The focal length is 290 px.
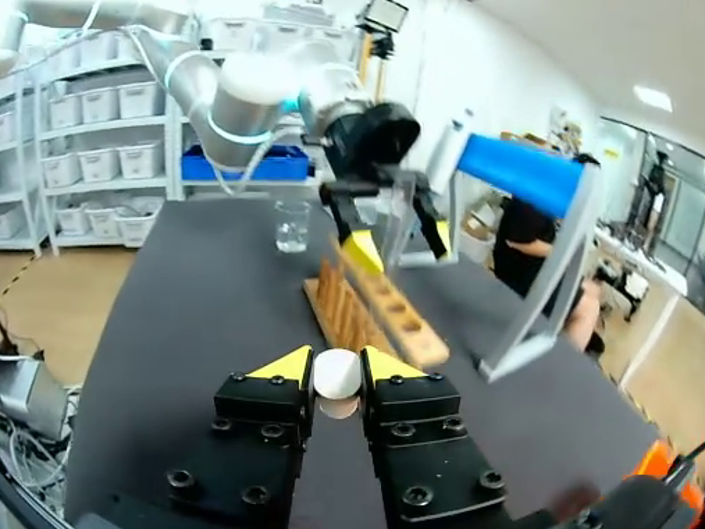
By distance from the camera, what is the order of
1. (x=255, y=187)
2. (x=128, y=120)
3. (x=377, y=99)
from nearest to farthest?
(x=128, y=120)
(x=377, y=99)
(x=255, y=187)

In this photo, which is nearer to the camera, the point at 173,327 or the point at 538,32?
the point at 173,327

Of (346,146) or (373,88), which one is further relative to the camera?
(373,88)

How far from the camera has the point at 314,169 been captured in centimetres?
201.1

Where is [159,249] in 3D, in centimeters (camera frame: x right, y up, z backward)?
(-36.7, 2.2, -47.1)

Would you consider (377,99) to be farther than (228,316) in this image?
Yes

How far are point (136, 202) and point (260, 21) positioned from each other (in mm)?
1533

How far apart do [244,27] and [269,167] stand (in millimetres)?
959

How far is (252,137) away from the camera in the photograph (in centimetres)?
35.8

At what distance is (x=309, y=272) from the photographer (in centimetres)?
49.6

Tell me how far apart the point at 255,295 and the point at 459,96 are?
121.42 inches

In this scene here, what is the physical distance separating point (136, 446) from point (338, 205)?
12.18 inches

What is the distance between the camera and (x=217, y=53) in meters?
1.289

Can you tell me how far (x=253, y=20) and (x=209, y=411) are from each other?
77.42 inches

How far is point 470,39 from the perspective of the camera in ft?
7.451

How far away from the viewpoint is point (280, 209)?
1.666 ft

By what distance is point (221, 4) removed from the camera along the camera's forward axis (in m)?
1.434

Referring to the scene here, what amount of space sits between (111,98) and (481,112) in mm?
3474

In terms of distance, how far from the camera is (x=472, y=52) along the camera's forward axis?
92.54 inches

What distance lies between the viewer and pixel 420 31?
2083 mm

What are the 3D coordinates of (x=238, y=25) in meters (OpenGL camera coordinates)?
(-0.680, 1.434, -1.235)

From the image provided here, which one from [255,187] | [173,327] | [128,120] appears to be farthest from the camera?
[255,187]

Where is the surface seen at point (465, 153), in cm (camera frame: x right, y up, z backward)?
(18.1, 17.3, -41.9)
